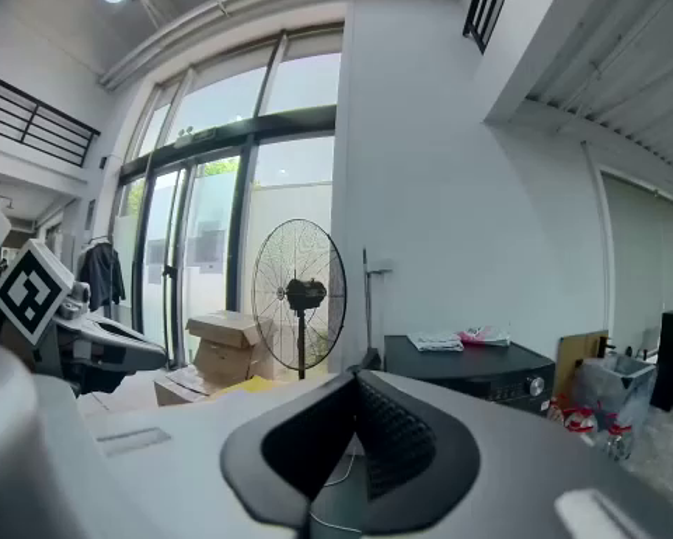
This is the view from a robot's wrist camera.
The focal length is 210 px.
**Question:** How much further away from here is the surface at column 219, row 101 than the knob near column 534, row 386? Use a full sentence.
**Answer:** The additional distance from the camera to the surface at column 219, row 101, beyond the knob near column 534, row 386, is 1.73 metres.

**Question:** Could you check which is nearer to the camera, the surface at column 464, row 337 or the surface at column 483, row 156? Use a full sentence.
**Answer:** Weighing the surface at column 464, row 337 against the surface at column 483, row 156 for camera distance, the nearer is the surface at column 464, row 337.

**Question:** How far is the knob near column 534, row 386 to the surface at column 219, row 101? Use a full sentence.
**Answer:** The distance separating the knob near column 534, row 386 and the surface at column 219, row 101 is roughly 3.84 metres.

